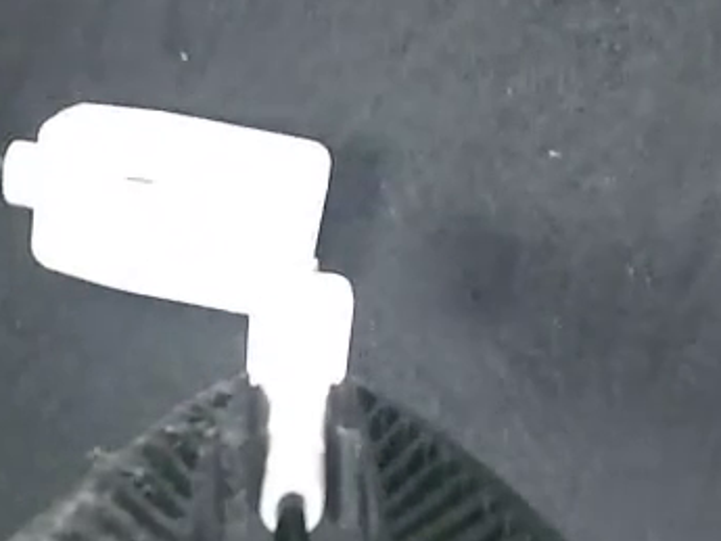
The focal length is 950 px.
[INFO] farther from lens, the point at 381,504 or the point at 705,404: the point at 705,404
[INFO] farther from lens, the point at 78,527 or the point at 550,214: the point at 550,214
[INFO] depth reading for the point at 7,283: 18.5 cm
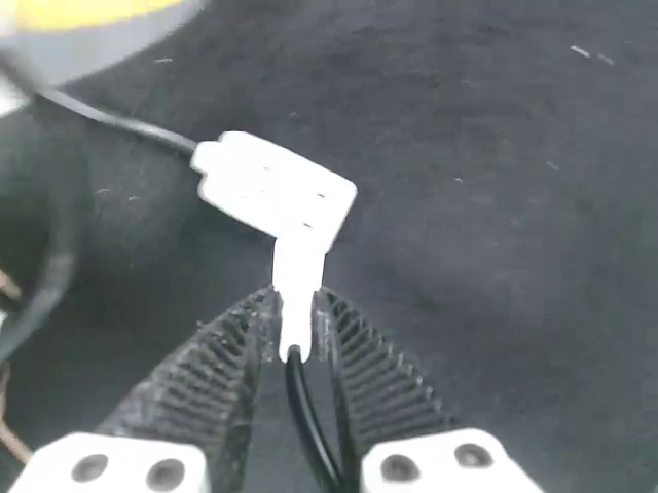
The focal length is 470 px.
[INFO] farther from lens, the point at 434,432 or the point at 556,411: the point at 556,411
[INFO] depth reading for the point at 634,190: 18.5 cm
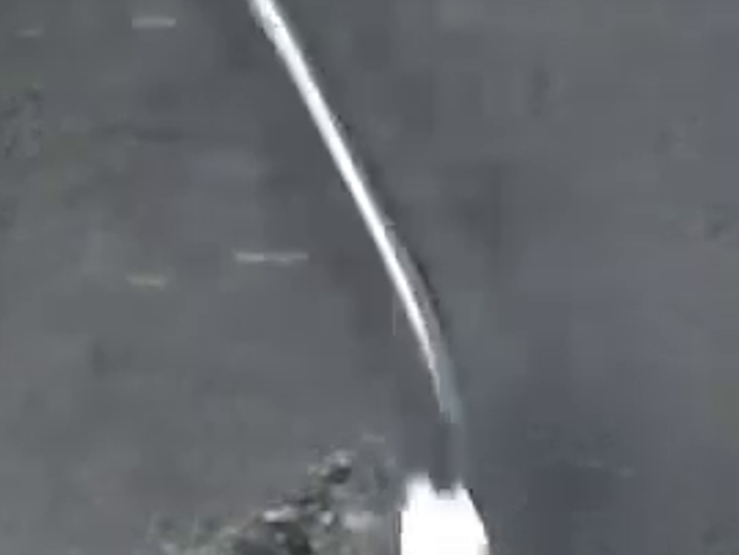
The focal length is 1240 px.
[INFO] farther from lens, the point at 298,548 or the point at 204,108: the point at 204,108
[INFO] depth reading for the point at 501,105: 14.9 cm
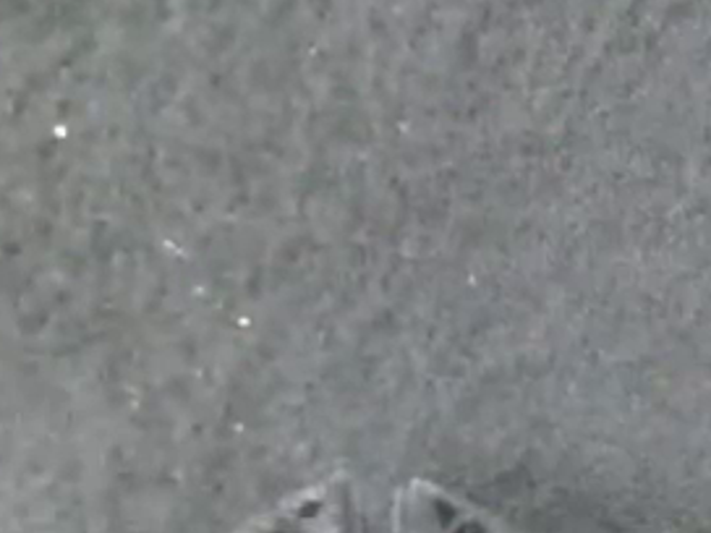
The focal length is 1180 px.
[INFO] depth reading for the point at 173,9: 13.6 cm
